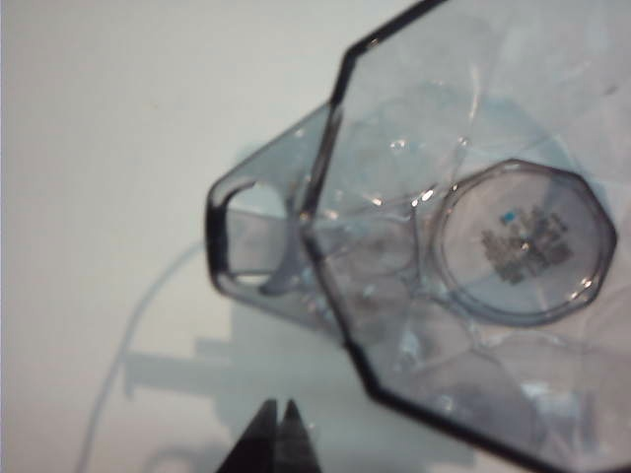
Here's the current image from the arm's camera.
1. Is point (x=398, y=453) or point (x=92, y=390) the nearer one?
Point (x=398, y=453).
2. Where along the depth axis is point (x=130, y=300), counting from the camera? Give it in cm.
22.2 centimetres.
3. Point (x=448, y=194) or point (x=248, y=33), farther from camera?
Point (x=248, y=33).
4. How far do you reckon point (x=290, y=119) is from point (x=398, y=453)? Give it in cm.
14.3 centimetres.
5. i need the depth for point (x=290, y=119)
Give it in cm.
19.6 centimetres.
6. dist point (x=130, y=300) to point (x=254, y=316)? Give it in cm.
7.0 centimetres.
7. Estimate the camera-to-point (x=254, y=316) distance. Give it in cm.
19.7 centimetres.
